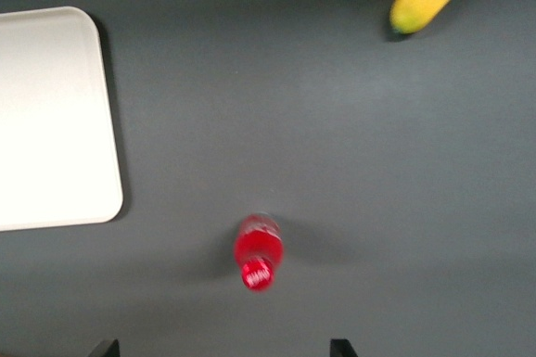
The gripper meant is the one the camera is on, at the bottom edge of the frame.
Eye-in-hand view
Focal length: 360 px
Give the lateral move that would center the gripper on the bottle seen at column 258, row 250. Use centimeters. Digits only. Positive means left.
-2.2
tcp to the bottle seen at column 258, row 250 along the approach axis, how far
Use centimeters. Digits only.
16.9
